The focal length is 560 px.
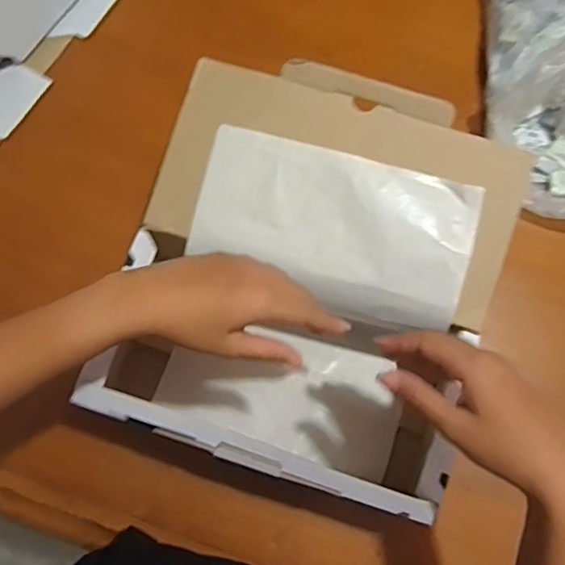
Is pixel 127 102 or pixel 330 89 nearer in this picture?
pixel 330 89

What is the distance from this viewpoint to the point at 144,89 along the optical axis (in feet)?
1.97

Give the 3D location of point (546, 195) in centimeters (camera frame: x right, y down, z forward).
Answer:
(25.5, -8.4, 54.5)

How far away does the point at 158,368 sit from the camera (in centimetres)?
50.9

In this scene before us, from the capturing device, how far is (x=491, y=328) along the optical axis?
54.9cm

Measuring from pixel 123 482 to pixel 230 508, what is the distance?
100 mm

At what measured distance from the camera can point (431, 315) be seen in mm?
430

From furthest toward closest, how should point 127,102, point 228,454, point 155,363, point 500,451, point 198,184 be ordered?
1. point 127,102
2. point 155,363
3. point 198,184
4. point 228,454
5. point 500,451

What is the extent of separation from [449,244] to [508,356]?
0.18 m

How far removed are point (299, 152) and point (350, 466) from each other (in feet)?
0.88

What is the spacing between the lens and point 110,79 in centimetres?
59.7

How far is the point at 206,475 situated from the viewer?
0.48 m

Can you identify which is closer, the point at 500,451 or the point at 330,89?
the point at 500,451

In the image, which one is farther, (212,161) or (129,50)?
(129,50)

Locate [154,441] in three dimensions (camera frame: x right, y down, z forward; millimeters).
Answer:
(-116, 144, 510)

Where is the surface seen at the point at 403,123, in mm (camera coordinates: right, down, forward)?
(93, -123, 435)

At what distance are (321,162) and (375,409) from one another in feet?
0.73

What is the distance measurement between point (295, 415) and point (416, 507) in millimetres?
143

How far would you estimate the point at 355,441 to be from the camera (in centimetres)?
49.3

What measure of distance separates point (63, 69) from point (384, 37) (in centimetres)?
35.6

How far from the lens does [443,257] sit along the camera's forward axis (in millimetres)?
429

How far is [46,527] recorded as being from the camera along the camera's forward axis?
1.598 feet

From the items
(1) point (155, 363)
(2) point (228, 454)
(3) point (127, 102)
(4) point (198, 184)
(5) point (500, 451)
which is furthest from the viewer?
(3) point (127, 102)
